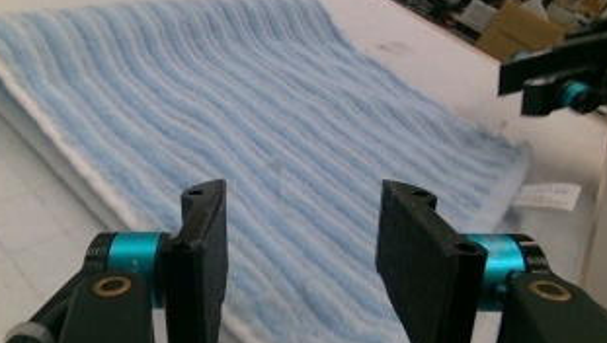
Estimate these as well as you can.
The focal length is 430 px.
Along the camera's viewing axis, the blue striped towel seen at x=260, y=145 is 234 mm out.
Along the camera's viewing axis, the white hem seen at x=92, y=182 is 165 mm out.
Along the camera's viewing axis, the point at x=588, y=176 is 371 mm out.
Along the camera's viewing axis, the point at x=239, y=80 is 279 mm out.
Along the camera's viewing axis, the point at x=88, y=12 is 227 mm out.
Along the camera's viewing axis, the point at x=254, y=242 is 176 mm out.
